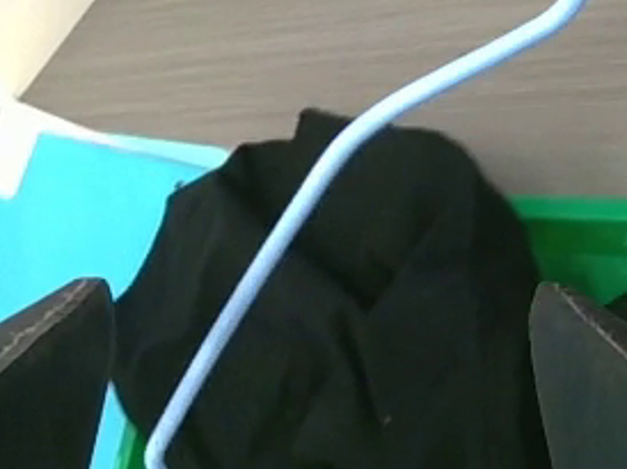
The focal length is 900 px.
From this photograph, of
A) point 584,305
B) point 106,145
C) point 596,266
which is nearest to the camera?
point 584,305

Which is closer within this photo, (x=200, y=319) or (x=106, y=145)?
(x=200, y=319)

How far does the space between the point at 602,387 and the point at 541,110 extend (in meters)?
0.44

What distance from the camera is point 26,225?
706 mm

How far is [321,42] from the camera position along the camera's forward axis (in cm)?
63.1

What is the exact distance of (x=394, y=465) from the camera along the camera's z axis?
420 millimetres

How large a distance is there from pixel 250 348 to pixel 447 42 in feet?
0.80

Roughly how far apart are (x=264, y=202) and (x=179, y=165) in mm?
164

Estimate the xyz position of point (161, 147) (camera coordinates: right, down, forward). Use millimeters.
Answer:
(-114, -66, 676)

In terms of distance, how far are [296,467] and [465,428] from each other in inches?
4.64

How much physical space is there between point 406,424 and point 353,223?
4.22 inches

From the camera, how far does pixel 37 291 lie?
67.7 centimetres

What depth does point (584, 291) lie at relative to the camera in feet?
1.55

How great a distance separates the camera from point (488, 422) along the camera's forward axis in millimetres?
371

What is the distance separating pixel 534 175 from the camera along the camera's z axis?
1.695 feet

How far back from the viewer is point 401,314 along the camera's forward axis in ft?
1.32

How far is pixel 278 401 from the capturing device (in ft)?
1.52

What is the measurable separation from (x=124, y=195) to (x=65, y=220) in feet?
0.20

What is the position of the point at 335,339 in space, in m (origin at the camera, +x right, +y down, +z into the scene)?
(0.011, 0.050, 0.432)

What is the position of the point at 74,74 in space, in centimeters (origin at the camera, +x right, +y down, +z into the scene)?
(-20.6, -13.8, 77.1)

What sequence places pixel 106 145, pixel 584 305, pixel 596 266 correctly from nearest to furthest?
pixel 584 305 < pixel 596 266 < pixel 106 145

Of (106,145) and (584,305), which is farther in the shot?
(106,145)
